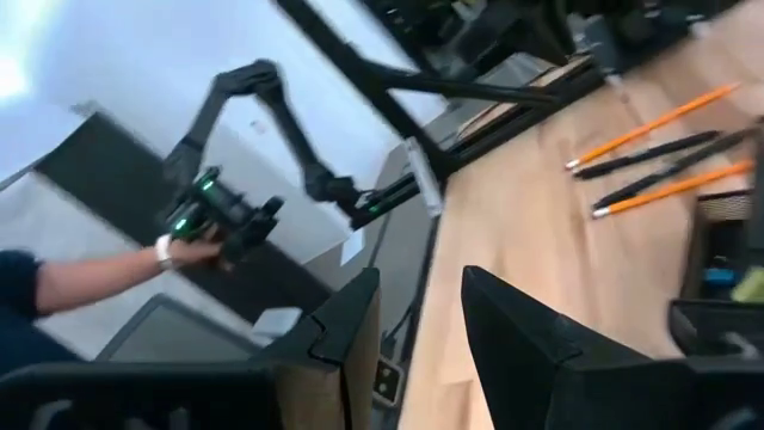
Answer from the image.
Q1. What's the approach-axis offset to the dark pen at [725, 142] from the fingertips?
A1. 26.3 cm.

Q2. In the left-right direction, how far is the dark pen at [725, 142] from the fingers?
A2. Right 30.1 cm.

